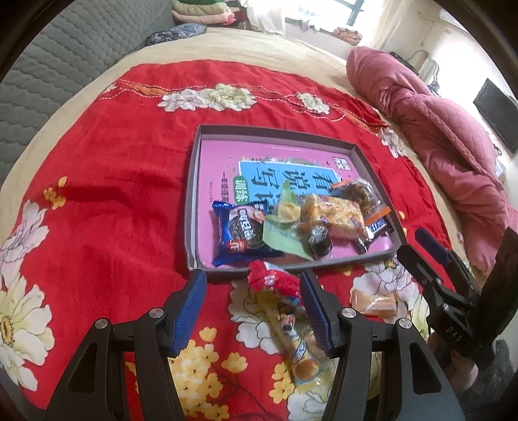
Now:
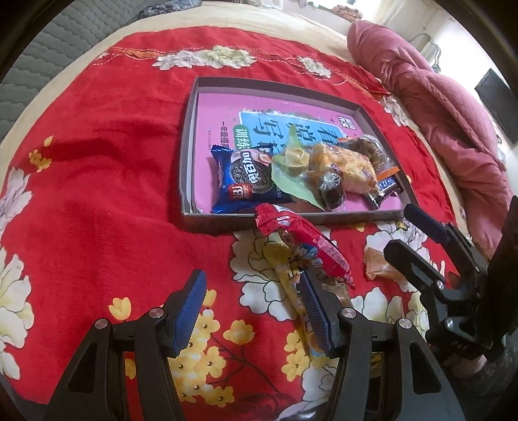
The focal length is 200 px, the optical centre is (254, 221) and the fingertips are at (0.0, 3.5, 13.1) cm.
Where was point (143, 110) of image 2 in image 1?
[150, 159]
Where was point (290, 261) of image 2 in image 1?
[279, 306]
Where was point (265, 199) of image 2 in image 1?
[259, 253]
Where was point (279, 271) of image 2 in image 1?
[269, 314]
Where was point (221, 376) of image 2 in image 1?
[219, 396]
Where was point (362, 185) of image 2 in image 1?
[350, 233]
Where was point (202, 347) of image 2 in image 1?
[204, 373]
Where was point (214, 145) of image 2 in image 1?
[215, 200]
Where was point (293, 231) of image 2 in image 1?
[278, 287]
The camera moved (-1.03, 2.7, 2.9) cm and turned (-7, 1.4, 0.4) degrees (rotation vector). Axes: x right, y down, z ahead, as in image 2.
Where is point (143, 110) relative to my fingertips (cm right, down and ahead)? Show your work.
In image 1: (150, 159)
Lens distortion: too large to triangulate
Depth: about 19.8 cm
Right of the camera: about -14.3 cm
Down from the camera: about -14.3 cm
From the fingertips = (right, down, depth) - fingertips = (-14.3, -14.3, 19.8) - (0.0, 3.5, 13.1) = (-14.3, -17.8, 6.7) cm
Would the fingertips close on that exact spot? no
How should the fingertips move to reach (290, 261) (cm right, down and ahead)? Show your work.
In image 1: (279, 306)
Lens distortion: too large to triangulate
Depth: about 16.1 cm
Right of the camera = (x - centre x) * depth / focal length = (290 - 254) * 16.1 / 200 = 2.9 cm
Down from the camera = (y - centre y) * depth / focal length = (261 - 221) * 16.1 / 200 = 3.2 cm
From the fingertips = (right, down, depth) - fingertips = (2.9, 3.2, 16.1) - (0.0, 3.5, 13.1) = (2.9, -0.3, 3.0) cm
Would the fingertips close on that exact spot? no
